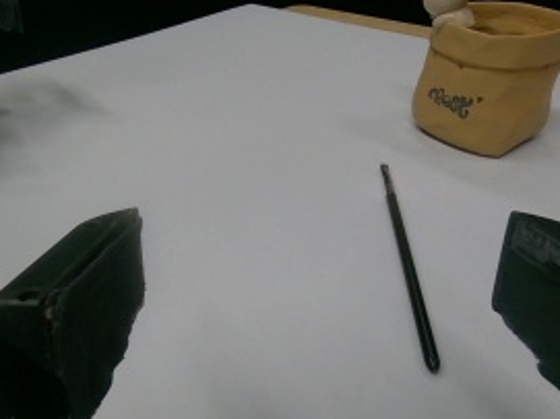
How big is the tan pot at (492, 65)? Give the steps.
Physical span ≈ 10.2 cm
Opposite edges: (468, 148), (512, 2)
Span in pixels = √((512 − 468)² + (148 − 2)²) = 152 px
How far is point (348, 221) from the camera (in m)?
0.251
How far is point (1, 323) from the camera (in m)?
0.061
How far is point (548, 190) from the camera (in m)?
0.254
